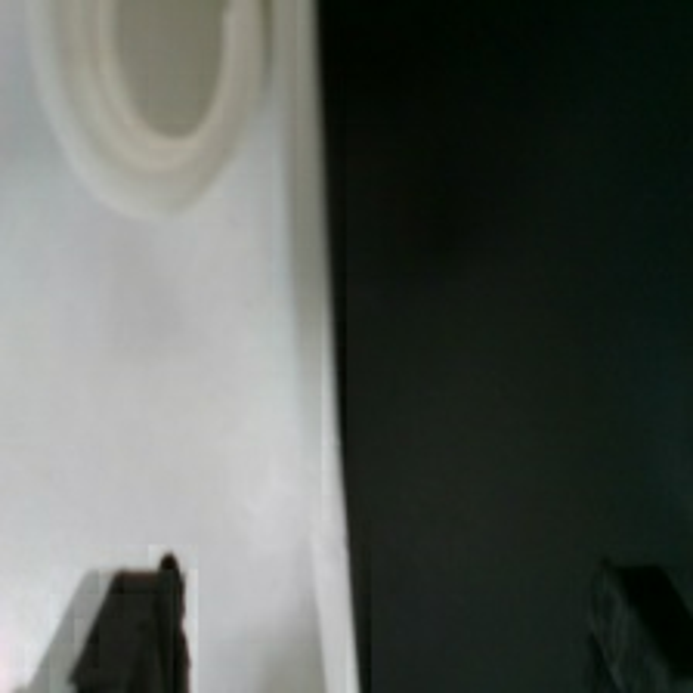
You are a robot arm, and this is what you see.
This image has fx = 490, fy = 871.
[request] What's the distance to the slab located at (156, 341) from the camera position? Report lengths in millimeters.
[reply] It's roughly 114 millimeters from the lens.
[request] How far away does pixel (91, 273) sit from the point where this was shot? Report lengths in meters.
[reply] Depth: 0.109 meters.
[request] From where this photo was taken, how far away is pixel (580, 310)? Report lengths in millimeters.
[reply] Maybe 127 millimeters.
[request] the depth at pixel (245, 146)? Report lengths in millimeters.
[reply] 108 millimeters.
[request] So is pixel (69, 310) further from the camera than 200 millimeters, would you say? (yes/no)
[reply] No.
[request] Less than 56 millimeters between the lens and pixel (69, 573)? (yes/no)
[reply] No.
